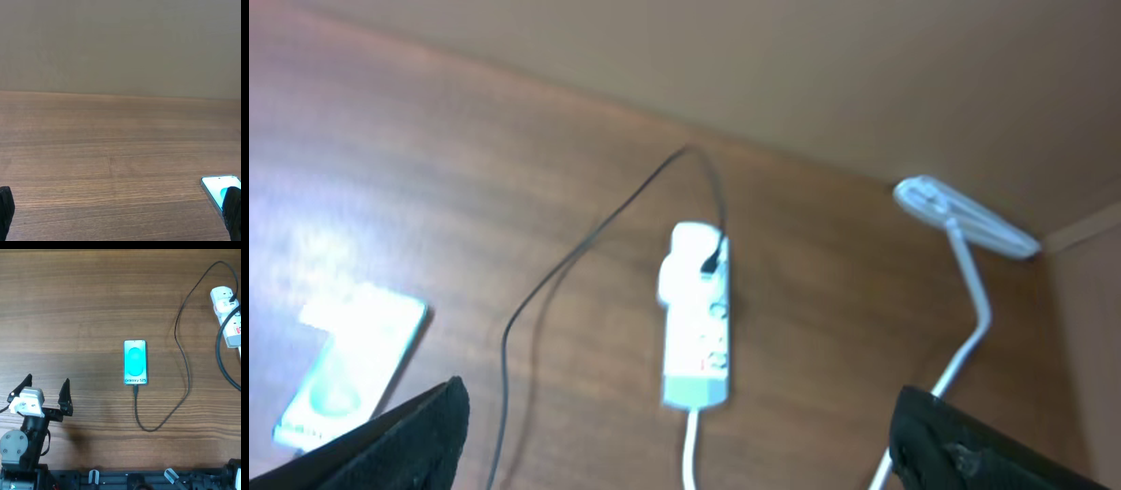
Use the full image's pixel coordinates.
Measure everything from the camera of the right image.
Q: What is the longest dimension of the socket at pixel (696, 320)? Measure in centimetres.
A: 21.2 cm
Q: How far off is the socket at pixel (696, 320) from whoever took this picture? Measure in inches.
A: 18.4 in
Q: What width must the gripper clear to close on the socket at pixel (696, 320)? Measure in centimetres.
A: 7.1 cm
